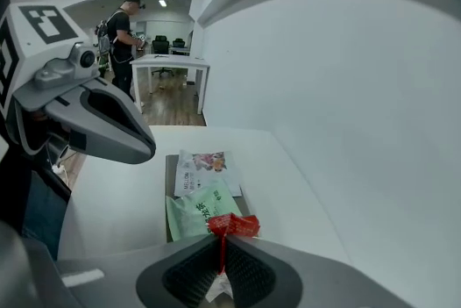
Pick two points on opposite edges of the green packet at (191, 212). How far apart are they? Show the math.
Real span ~ 8.7 cm
Endpoints: (168, 221), (233, 199)
Span in the image = sqrt((233 - 168)**2 + (221 - 199)**2) = 69 px
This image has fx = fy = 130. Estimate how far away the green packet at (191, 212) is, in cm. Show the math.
Depth = focal length * real span / span in the image = 130 * 8.7 / 69 = 16.4 cm
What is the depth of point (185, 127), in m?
0.40
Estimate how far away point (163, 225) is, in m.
0.21
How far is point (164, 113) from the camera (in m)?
1.82
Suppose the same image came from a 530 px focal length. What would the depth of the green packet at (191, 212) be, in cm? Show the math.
Depth = focal length * real span / span in the image = 530 * 8.7 / 69 = 66.8 cm
